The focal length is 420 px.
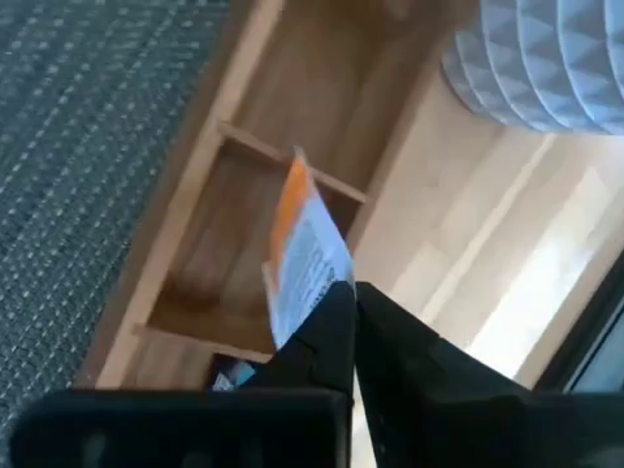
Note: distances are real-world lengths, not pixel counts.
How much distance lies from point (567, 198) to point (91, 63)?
319 millimetres

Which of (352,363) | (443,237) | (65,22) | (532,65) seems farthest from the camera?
(443,237)

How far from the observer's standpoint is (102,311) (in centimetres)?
18.6

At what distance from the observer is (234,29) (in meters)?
0.18

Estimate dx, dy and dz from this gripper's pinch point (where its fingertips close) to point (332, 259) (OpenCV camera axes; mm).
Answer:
(-3, -12, 6)

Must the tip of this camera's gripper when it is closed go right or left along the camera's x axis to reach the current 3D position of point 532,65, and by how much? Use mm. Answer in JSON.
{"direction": "right", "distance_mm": 89}

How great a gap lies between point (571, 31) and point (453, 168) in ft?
0.34

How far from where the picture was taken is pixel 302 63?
0.19m

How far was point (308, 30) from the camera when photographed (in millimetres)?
192

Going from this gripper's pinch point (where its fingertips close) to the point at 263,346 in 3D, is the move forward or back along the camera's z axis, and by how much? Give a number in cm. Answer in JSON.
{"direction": "forward", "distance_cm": 7.5}

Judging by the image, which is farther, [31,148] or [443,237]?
[443,237]

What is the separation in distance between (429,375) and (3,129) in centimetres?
17.2

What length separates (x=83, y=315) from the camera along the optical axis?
0.602 ft

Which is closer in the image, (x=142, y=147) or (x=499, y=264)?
(x=142, y=147)

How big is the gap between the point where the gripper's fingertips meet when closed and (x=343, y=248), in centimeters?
1.5

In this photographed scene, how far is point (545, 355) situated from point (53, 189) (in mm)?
374

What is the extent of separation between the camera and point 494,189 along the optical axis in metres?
0.28

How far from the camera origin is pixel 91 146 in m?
0.17

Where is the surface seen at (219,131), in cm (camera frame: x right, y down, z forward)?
(-3.2, -3.5, 14.4)

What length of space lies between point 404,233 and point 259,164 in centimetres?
10.5

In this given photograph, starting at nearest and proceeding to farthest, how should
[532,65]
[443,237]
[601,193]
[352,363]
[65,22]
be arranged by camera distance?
[352,363]
[65,22]
[532,65]
[443,237]
[601,193]

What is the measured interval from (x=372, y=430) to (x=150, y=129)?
0.488ft

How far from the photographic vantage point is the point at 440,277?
0.911ft

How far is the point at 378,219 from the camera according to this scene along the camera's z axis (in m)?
0.24

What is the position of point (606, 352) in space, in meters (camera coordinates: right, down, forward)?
(0.248, 0.100, 0.357)

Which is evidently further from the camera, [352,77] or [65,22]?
[352,77]

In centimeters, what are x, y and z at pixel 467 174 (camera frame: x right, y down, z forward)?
(9.7, -3.7, 26.6)
